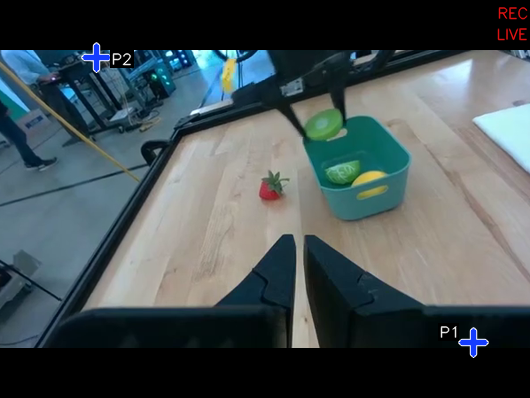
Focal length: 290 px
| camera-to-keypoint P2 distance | 138 inches |
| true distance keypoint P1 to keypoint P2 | 173 inches |
